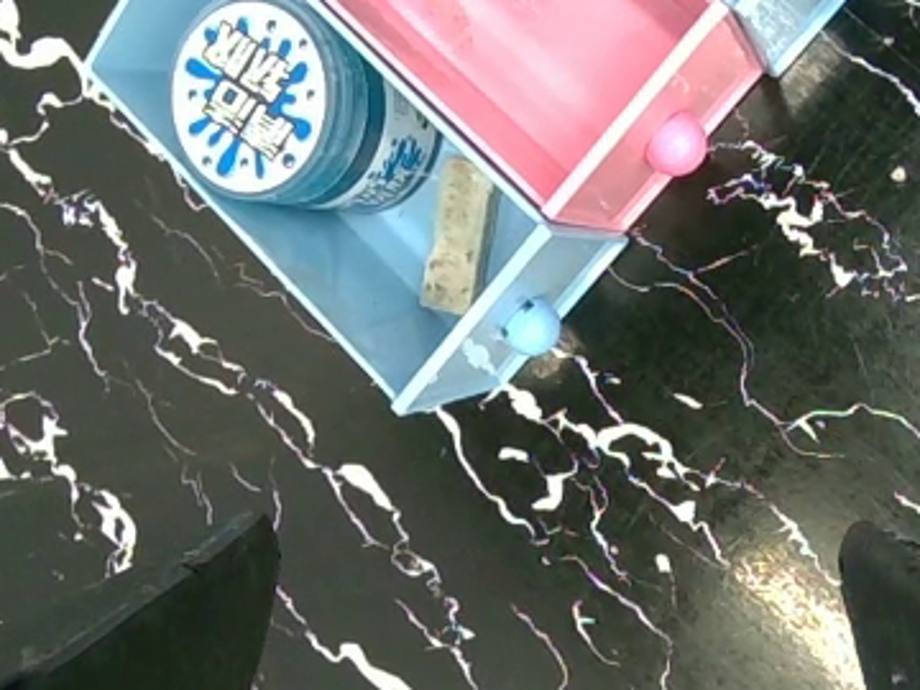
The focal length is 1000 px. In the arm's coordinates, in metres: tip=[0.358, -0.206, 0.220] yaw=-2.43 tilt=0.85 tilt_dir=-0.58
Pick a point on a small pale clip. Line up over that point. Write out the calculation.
Small pale clip: pixel (445, 246)
Going straight down, the gripper lands at: (743, 430)
Offset right in the image ~ -0.105 m
Offset up in the image ~ 0.064 m
Image right, in the arm's axes = (cos(yaw), sin(yaw)) = (cos(-2.43), sin(-2.43)) = (-0.757, -0.653)
Image up, in the arm's axes = (-sin(yaw), cos(yaw)) = (0.653, -0.757)
Move = offset right * image right + offset up * image up = -0.105 * (-0.757, -0.653) + 0.064 * (0.653, -0.757) = (0.121, 0.020) m
Goal = tip + move = (0.358, -0.206) + (0.121, 0.020) = (0.479, -0.186) m
Length of the move = sqrt(0.121**2 + 0.020**2) = 0.123 m
Lined up to begin with (within 0.02 m)? 0.123 >= 0.02, so no
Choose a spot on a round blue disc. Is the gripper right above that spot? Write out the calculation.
Round blue disc: pixel (282, 103)
Going straight down, the gripper lands at: (743, 430)
Offset right in the image ~ -0.133 m
Offset up in the image ~ 0.103 m
Image right, in the arm's axes = (cos(yaw), sin(yaw)) = (cos(-2.43), sin(-2.43)) = (-0.757, -0.653)
Image up, in the arm's axes = (-sin(yaw), cos(yaw)) = (0.653, -0.757)
Move = offset right * image right + offset up * image up = -0.133 * (-0.757, -0.653) + 0.103 * (0.653, -0.757) = (0.168, 0.009) m
Goal = tip + move = (0.358, -0.206) + (0.168, 0.009) = (0.526, -0.197) m
Length of the move = sqrt(0.168**2 + 0.009**2) = 0.168 m
Lined up (within 0.02 m)? 0.168 >= 0.02, so no
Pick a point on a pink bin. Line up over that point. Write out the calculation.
Pink bin: pixel (568, 16)
Going straight down, the gripper lands at: (743, 430)
Offset right in the image ~ -0.063 m
Offset up in the image ~ 0.144 m
Image right, in the arm's axes = (cos(yaw), sin(yaw)) = (cos(-2.43), sin(-2.43)) = (-0.757, -0.653)
Image up, in the arm's axes = (-sin(yaw), cos(yaw)) = (0.653, -0.757)
Move = offset right * image right + offset up * image up = -0.063 * (-0.757, -0.653) + 0.144 * (0.653, -0.757) = (0.142, -0.068) m
Goal = tip + move = (0.358, -0.206) + (0.142, -0.068) = (0.500, -0.274) m
Length of the move = sqrt(0.142**2 + (-0.068)**2) = 0.157 m
Lined up to begin with (within 0.02 m)? 0.157 >= 0.02, so no
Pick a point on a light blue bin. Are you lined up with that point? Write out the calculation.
Light blue bin: pixel (162, 16)
Going straight down, the gripper lands at: (743, 430)
Offset right in the image ~ -0.190 m
Offset up in the image ~ 0.139 m
Image right, in the arm's axes = (cos(yaw), sin(yaw)) = (cos(-2.43), sin(-2.43)) = (-0.757, -0.653)
Image up, in the arm's axes = (-sin(yaw), cos(yaw)) = (0.653, -0.757)
Move = offset right * image right + offset up * image up = -0.190 * (-0.757, -0.653) + 0.139 * (0.653, -0.757) = (0.235, 0.019) m
Goal = tip + move = (0.358, -0.206) + (0.235, 0.019) = (0.593, -0.187) m
Length of the move = sqrt(0.235**2 + 0.019**2) = 0.236 m
Lined up (within 0.02 m)? 0.236 >= 0.02, so no
